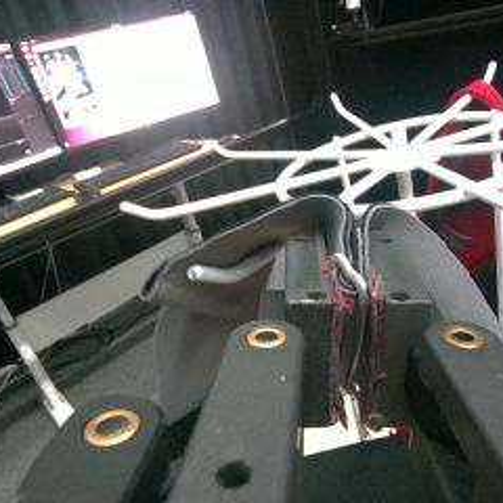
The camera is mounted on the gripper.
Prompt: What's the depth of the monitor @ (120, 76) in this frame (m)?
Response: 1.58

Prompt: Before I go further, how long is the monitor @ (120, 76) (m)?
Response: 0.61

